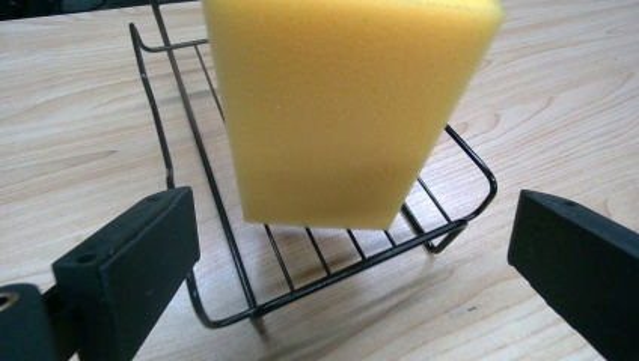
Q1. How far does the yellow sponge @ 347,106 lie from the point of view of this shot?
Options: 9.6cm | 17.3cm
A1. 9.6cm

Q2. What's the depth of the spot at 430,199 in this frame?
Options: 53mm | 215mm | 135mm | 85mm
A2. 215mm

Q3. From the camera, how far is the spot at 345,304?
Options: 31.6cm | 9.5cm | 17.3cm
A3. 17.3cm

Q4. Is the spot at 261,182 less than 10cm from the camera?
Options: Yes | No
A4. No

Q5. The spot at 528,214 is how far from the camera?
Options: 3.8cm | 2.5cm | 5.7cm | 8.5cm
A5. 8.5cm

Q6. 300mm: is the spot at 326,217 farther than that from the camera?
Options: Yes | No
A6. No

